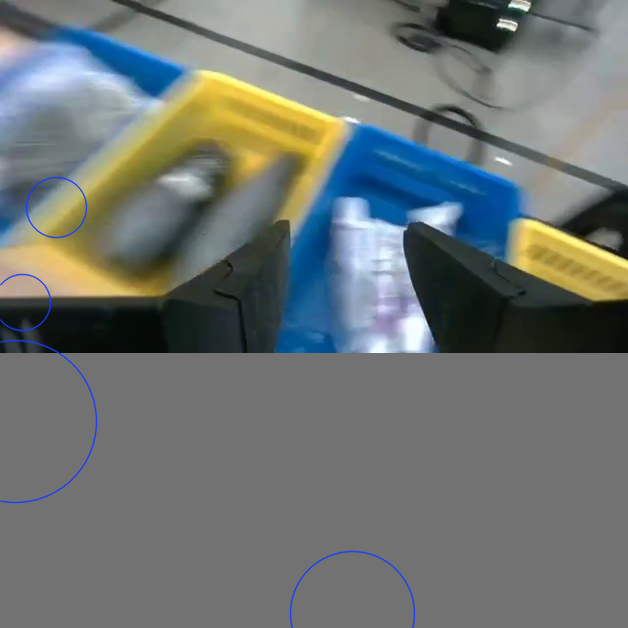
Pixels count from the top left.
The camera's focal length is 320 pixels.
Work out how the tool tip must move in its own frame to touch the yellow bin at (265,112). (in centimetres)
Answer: 4.4 cm to the left / 2.2 cm up / 12.1 cm forward
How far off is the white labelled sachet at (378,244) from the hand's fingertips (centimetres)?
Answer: about 11.0 cm
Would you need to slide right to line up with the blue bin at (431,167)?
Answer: yes
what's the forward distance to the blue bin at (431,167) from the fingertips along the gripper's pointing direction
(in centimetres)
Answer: about 9.9 cm
